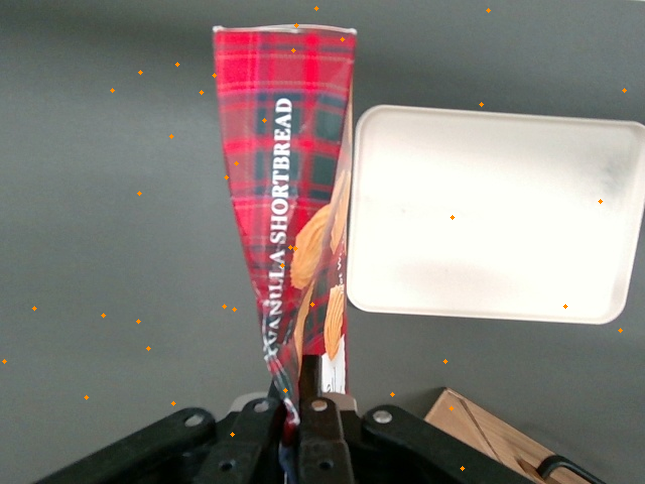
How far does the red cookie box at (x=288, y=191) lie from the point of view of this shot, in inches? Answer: Its depth is about 4.4 inches.
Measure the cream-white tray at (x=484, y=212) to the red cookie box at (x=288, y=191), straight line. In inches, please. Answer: About 18.0 inches.
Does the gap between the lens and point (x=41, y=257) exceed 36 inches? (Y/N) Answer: N
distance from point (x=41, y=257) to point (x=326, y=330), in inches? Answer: Around 20.9 inches.
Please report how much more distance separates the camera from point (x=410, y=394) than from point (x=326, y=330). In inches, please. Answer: by 15.7 inches
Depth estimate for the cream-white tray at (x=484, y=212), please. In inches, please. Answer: It's about 20.1 inches away.
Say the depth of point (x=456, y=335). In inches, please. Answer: About 21.3 inches.
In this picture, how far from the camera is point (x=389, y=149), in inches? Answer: That's 19.6 inches.
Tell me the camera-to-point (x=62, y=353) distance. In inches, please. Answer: Roughly 21.5 inches from the viewpoint.
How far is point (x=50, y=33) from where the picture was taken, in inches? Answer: 18.8 inches.
